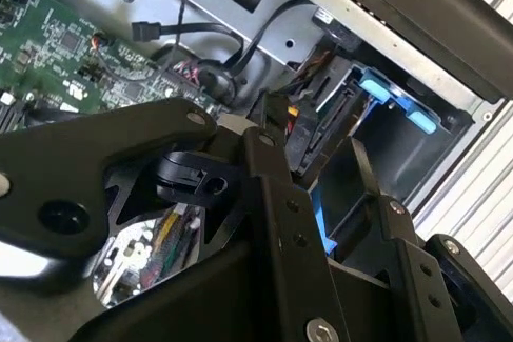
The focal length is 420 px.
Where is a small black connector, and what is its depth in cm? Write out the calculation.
Pixel: (144, 32)
Edges: (132, 31), (161, 31)
Size in pixels = 161 - 132 = 29 px
Actual size ~ 2.0 cm
Depth = focal length * actual size / size in pixels = 420 * 2.0 / 29 = 29.0 cm
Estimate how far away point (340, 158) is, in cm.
14.9
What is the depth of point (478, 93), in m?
0.206
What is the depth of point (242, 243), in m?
0.085
